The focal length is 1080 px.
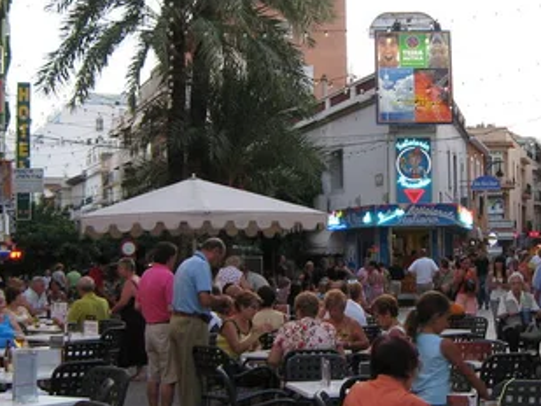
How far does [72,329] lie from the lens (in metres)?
15.0

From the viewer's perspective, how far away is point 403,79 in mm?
44759

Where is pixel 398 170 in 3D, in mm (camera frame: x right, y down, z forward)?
(5495, -1392, 46179)

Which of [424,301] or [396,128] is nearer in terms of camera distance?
[424,301]

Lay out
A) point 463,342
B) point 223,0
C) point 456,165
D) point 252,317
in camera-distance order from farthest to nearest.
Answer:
point 456,165 > point 223,0 > point 252,317 > point 463,342

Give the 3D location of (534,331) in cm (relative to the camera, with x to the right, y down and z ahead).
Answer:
(352, 172, 1420)

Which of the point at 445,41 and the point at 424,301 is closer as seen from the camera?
the point at 424,301

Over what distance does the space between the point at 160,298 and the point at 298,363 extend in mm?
2651

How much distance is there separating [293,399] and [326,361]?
18.2 inches

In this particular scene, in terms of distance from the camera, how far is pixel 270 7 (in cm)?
2425

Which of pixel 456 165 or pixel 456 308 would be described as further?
pixel 456 165

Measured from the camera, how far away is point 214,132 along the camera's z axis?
23304mm

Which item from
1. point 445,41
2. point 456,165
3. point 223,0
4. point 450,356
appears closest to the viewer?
point 450,356

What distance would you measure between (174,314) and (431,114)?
35278 millimetres

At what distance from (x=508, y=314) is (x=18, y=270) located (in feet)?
107

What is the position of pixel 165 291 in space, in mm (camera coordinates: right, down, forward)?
(-1064, 899, 11176)

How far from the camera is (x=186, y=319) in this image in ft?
34.5

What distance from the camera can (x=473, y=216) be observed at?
188 ft

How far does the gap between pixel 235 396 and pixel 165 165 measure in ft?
55.2

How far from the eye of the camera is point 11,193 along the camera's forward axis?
129 ft

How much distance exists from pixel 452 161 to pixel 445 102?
319 inches

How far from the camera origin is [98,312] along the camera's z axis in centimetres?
1521

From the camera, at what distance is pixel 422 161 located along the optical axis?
152ft
